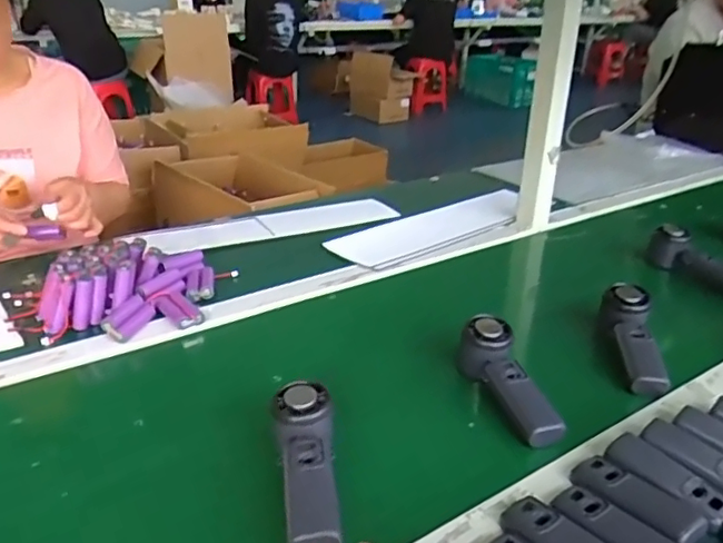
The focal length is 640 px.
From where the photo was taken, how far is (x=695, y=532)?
490mm

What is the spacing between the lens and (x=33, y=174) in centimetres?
106.3

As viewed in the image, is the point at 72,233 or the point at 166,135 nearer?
the point at 72,233

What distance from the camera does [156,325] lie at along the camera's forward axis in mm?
778

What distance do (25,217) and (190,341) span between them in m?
0.372

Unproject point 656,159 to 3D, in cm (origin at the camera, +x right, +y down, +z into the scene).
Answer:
(63.7, -24.1, 138.3)

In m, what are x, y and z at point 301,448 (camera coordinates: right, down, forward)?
(-0.051, 0.152, 0.550)

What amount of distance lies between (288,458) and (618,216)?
998mm

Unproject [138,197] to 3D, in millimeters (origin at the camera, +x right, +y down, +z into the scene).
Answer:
(-532, -176, 1530)

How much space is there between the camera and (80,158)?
1.152m

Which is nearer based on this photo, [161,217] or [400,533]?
[400,533]

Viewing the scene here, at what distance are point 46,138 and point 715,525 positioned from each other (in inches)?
43.75

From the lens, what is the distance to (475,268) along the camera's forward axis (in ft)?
3.469

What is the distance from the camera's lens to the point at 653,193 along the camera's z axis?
128.7 centimetres

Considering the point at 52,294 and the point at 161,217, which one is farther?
the point at 161,217

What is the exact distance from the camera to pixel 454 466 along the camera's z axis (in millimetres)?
749

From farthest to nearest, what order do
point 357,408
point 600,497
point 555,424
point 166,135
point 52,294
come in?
point 166,135, point 357,408, point 52,294, point 555,424, point 600,497

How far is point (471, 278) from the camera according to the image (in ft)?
3.412

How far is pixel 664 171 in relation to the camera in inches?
53.49

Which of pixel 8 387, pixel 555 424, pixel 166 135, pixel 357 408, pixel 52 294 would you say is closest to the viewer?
pixel 555 424

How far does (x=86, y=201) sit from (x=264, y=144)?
0.881 meters

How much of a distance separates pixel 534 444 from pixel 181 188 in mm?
1005

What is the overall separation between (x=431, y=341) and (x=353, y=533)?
26.5 centimetres
